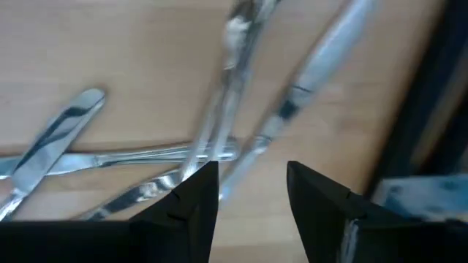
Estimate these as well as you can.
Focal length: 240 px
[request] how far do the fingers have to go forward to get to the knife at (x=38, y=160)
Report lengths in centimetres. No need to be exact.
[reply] 7 cm
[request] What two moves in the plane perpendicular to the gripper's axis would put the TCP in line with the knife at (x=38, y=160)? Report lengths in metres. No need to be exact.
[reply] Left by 0.16 m / down by 0.03 m
